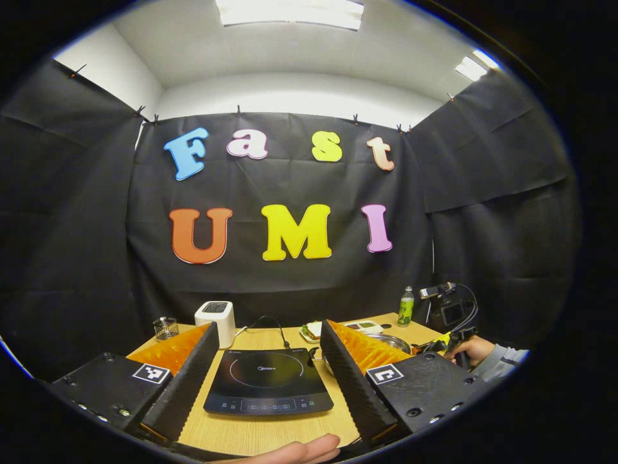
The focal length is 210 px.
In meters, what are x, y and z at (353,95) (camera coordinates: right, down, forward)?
(0.476, -1.400, 1.467)

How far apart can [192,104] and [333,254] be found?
1882 millimetres

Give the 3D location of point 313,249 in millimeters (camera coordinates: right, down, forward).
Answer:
(23, 100, 1062)

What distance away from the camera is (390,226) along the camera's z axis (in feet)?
3.995

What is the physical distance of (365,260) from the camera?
3.716 feet

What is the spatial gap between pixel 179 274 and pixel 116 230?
0.416m

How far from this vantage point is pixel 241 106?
1.104 m

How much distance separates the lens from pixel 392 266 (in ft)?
3.876

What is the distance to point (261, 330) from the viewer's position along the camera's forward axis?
0.801m

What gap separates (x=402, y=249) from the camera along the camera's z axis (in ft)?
3.996

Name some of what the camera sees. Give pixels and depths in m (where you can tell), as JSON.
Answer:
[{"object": "cooktop", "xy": [268, 380], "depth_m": 0.366}, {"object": "pot", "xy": [396, 341]}, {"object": "glass cup", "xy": [165, 327]}]

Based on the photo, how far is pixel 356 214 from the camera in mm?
1177

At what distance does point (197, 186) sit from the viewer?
934 millimetres

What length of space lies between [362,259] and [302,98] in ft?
4.915

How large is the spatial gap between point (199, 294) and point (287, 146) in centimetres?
104.3

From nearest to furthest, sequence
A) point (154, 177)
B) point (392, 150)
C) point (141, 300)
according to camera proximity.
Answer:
point (141, 300), point (154, 177), point (392, 150)

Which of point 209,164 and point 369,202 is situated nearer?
point 209,164

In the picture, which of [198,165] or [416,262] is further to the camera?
[416,262]
